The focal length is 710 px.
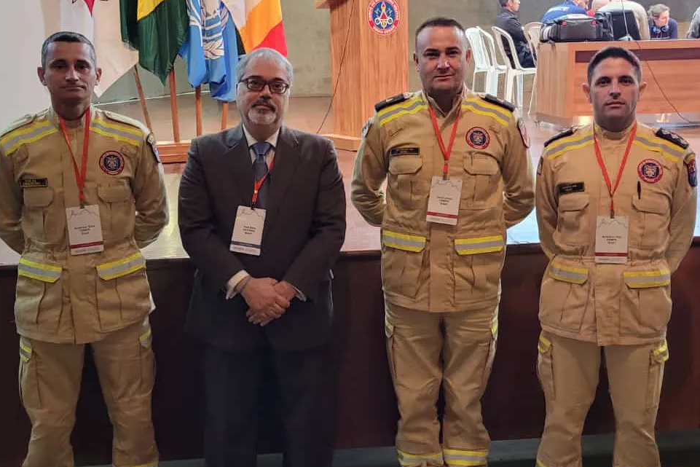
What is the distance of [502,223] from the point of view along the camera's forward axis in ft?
6.41

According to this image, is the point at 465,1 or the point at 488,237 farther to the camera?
the point at 465,1

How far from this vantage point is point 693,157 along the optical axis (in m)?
1.89

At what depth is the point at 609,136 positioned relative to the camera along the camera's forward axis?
188cm

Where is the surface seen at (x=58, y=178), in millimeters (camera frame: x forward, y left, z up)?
(1860, 759, 142)

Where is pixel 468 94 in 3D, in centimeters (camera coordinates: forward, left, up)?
(197, -33, 38)

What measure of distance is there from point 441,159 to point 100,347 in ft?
3.47

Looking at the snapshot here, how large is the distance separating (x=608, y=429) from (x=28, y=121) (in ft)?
6.84

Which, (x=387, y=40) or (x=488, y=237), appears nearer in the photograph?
(x=488, y=237)

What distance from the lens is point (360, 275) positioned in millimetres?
2304

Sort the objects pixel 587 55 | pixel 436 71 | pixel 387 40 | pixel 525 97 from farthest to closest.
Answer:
pixel 525 97, pixel 587 55, pixel 387 40, pixel 436 71

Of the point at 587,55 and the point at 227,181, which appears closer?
the point at 227,181

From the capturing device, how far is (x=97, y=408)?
2311mm

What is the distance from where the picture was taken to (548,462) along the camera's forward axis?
1.97m

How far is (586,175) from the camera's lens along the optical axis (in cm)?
187

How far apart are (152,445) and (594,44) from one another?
16.6 feet

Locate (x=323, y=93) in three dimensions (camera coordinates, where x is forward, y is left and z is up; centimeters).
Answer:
(1119, 42, 220)

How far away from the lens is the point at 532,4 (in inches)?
409

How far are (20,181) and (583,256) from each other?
150 cm

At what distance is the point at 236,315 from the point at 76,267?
1.44 feet

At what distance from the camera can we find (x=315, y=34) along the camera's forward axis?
36.0 ft

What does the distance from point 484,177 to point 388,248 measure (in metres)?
0.33

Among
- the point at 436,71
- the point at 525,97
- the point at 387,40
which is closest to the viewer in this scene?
the point at 436,71
